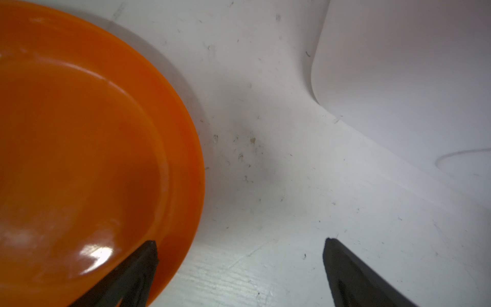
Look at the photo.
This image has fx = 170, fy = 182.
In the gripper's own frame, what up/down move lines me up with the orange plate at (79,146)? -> up by 2.0 in
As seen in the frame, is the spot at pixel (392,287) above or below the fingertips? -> below
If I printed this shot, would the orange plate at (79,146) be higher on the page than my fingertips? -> yes
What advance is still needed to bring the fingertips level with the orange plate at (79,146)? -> 0.7 in
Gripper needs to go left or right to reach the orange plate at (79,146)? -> left
